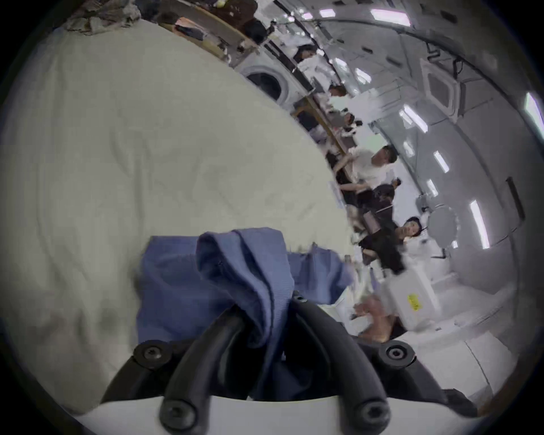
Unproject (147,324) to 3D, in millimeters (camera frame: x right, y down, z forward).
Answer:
(-127, 108, 107)

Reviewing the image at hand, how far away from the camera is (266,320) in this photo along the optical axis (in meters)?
0.073

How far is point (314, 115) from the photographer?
4.241ft

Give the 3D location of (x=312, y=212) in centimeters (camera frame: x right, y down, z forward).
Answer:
(13.5, -1.9, 53.0)

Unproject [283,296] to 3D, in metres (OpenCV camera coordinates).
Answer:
(0.006, 0.045, 0.086)

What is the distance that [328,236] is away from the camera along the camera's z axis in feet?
1.895

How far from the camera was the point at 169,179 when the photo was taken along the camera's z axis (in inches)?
7.37

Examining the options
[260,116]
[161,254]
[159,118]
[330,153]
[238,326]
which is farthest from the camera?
[330,153]

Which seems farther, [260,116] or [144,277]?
[260,116]

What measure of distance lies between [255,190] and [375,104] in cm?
727.1

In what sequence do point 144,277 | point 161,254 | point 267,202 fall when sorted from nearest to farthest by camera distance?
point 144,277, point 161,254, point 267,202

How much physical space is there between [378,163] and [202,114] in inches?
69.11

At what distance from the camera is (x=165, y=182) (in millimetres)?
182

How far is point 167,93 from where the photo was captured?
0.706 ft

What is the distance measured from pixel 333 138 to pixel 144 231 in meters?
1.816

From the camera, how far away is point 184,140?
0.226 meters

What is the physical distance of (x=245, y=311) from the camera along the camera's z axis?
7.8 cm

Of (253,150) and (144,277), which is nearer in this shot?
(144,277)

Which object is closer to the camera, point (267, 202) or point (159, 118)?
point (159, 118)

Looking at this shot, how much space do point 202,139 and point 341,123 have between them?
2102mm

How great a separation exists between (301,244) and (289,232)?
51 millimetres

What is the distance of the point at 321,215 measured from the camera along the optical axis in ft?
1.935

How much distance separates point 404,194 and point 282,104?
6.599 meters
